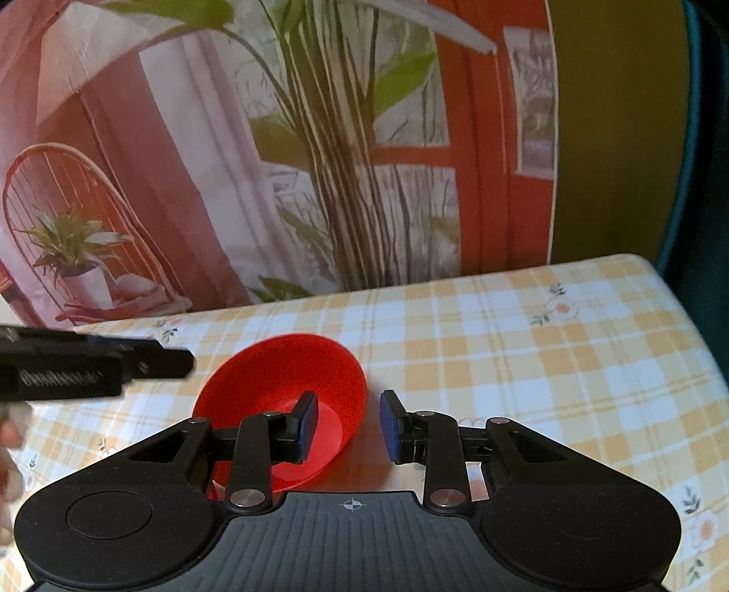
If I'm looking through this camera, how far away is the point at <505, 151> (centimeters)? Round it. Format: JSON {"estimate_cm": 27}
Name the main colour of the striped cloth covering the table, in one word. Checked, not striped.
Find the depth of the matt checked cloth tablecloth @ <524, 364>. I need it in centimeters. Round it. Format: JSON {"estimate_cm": 23}
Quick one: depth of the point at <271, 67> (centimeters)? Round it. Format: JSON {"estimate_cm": 24}
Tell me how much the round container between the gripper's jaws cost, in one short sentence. I can't tell its price from a photo.
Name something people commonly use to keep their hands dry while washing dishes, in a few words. A pair of rubber gloves.
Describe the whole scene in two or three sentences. A black gripper reaches toward a red, round container lying on its side on a table. The table has a cream and yellow checked covering with small flowers. Behind it is a backdrop picturing tall green plants, pinkish drapes and a wicker-style chair, with a plain olive area to the right.
